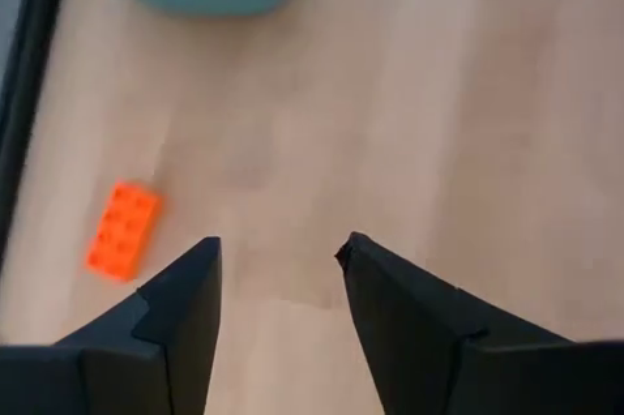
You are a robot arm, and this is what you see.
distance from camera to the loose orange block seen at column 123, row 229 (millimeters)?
About 281 millimeters

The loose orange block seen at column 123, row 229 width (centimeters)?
About 3.5 centimeters

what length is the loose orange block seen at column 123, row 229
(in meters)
About 0.067 meters

